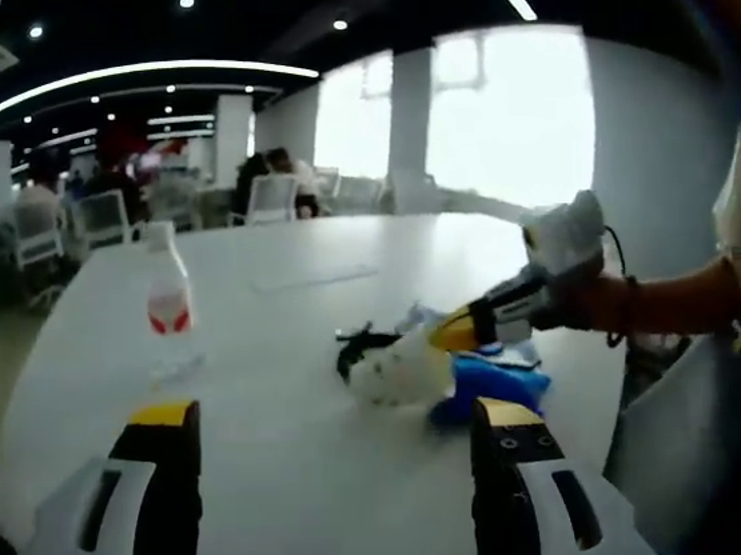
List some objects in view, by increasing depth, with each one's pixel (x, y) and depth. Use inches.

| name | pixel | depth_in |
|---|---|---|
| white plush toy | [407, 371] | 9.6 |
| clear plastic bottle | [170, 310] | 10.0 |
| blue plastic bag | [475, 378] | 10.4 |
| white office chair | [414, 192] | 63.2 |
| white office chair | [102, 219] | 64.1 |
| white office chair | [273, 196] | 86.5 |
| white office chair | [175, 200] | 97.8 |
| white office chair | [357, 195] | 108.3 |
| white office chair | [327, 180] | 115.7 |

